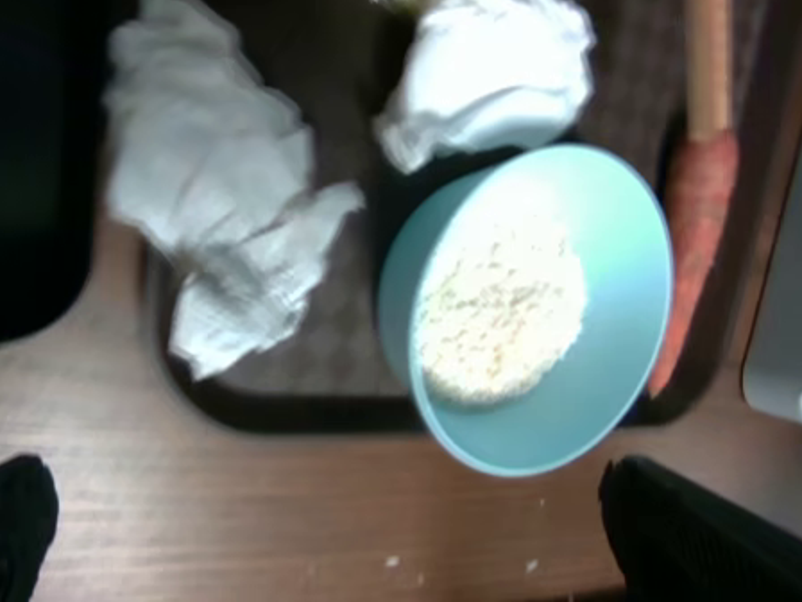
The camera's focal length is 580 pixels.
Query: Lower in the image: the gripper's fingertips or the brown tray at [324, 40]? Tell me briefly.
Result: The gripper's fingertips are lower in the image.
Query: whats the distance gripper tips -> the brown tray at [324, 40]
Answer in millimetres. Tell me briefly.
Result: Roughly 159 mm.
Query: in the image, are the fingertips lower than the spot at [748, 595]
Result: No.
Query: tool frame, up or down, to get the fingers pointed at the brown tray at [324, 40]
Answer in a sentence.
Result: It's up.
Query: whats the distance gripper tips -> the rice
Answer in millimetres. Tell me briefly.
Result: Roughly 161 mm.
